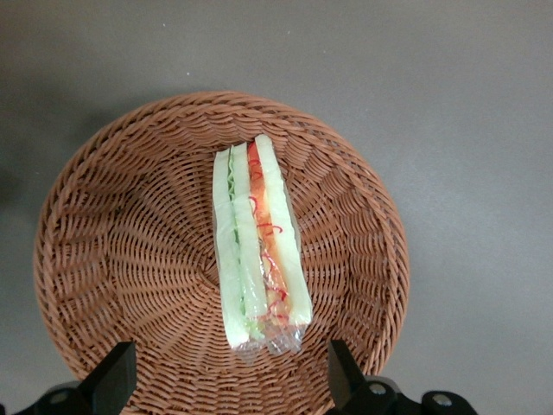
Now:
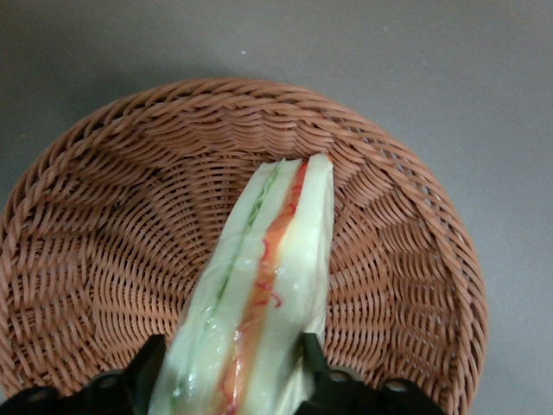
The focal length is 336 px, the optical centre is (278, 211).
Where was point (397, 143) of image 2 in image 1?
[304, 114]
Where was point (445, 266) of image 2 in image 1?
[363, 197]
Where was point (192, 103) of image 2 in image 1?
[154, 118]
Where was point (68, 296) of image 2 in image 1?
[97, 287]
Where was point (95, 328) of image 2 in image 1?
[122, 310]
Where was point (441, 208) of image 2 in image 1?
[349, 154]
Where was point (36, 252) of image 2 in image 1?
[67, 254]
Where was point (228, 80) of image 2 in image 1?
[176, 97]
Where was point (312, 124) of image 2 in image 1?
[242, 114]
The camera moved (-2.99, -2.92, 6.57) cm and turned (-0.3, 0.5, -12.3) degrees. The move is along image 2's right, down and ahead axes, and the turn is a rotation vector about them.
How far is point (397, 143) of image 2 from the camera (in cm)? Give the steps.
In image 1: (304, 114)
Lens distortion: small
Corrected for the turn = (304, 114) rotated by (0.3, -0.5, 12.3) degrees = (321, 120)
Shift in x = 321 - 397 = -76 px
Pixels from centre = 321 - 278 = 43 px
Depth = (focal length * move right - pixels from centre * move ahead) / shift = (336 * (-2.99) - 43 * 6.57) / (-76) = (-1004.64 - 282.51) / (-76) = -1287.15 / (-76) = 16.9 cm
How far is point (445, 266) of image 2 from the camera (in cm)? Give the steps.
In image 1: (363, 197)
Lens distortion: small
Corrected for the turn = (363, 197) rotated by (0.3, -0.5, 12.3) degrees = (361, 213)
Shift in x = 361 - 445 = -84 px
Pixels from centre = 361 - 278 = 83 px
Depth = (focal length * move right - pixels from centre * move ahead) / shift = (336 * (-2.99) - 83 * 6.57) / (-84) = (-1004.64 - 545.31) / (-84) = -1549.95 / (-84) = 18.5 cm
